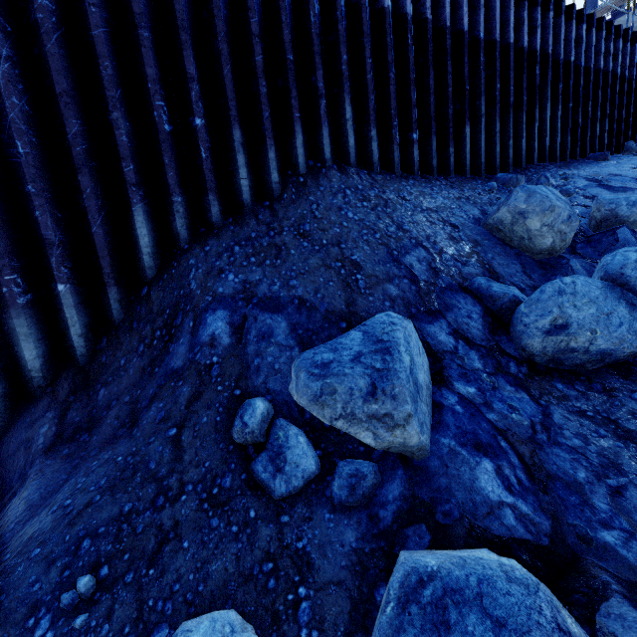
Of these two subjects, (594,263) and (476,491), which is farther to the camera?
(594,263)

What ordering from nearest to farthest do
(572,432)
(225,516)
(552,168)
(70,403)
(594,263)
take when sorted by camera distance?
(225,516)
(572,432)
(70,403)
(594,263)
(552,168)

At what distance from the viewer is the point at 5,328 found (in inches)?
152

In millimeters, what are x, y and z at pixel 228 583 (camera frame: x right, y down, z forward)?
(-572, 1685, 2023)

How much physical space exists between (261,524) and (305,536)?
33 cm

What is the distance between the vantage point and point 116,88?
397 cm

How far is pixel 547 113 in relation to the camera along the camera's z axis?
7.94 m

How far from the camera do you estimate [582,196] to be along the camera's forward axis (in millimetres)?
6352

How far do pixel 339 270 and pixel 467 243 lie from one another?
205 cm

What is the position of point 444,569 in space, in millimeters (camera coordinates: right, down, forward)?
(450, 898, 1138)

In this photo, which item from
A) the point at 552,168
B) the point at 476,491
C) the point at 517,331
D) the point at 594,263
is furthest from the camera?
the point at 552,168

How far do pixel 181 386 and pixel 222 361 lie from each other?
0.48 m

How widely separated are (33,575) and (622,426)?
4734 millimetres

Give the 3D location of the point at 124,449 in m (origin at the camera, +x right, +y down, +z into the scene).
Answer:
(-1.82, 1.23, 2.99)

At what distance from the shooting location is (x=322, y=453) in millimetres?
2680

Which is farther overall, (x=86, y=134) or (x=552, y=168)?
(x=552, y=168)

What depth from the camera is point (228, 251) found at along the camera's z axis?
439 cm

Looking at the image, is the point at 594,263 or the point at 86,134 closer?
the point at 86,134

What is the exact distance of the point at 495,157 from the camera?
23.9 feet

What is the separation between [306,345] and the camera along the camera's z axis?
3.45 metres

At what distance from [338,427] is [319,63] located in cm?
563

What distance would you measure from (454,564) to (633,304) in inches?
147

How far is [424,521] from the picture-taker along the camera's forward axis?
6.87ft
